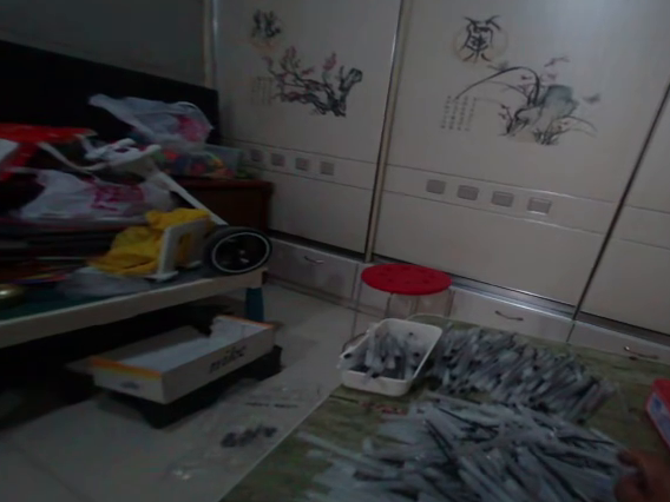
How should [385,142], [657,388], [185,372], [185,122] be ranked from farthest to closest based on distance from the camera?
[185,122], [385,142], [185,372], [657,388]

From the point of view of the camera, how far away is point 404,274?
56.98 inches

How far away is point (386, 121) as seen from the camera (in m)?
1.585

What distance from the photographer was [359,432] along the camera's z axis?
546 millimetres

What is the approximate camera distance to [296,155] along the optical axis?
198.0 cm

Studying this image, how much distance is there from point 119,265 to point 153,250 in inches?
4.29

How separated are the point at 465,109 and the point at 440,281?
2.861 feet

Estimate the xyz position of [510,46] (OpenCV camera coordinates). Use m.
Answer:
(0.562, -0.922, 1.150)

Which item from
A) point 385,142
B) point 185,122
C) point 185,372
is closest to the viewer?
point 185,372

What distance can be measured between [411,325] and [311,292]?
1.328 meters

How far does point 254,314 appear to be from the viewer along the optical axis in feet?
5.513

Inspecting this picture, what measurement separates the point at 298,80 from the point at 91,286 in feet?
4.261

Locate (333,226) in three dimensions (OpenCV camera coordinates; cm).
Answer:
(0.6, -16.0, 199.2)

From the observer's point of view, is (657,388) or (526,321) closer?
(657,388)

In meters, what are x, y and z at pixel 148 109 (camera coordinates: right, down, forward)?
(-0.658, -0.732, 1.839)

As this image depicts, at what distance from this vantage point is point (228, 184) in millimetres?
2056

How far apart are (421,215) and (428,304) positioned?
53.6cm

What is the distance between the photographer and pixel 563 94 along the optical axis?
108.0cm

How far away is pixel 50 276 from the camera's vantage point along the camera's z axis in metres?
1.403

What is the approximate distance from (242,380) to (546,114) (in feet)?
5.017

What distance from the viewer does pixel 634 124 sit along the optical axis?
0.931 metres

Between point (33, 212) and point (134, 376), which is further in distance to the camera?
point (33, 212)

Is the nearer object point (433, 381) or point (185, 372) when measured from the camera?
point (433, 381)
